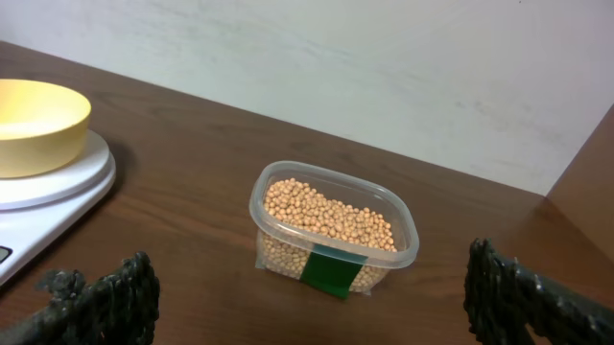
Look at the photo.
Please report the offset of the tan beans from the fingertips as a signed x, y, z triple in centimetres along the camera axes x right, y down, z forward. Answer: (2.3, 0.8, 22.0)
